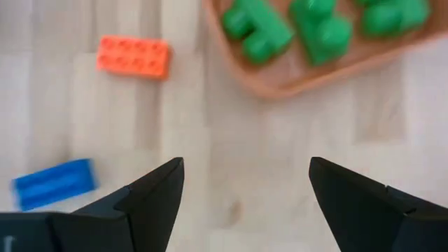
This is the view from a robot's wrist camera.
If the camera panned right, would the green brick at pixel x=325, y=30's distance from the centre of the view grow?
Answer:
no
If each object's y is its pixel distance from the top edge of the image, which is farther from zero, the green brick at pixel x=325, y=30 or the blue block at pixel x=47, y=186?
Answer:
the blue block
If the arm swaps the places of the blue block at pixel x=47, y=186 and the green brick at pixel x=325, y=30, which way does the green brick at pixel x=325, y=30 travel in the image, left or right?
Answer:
left
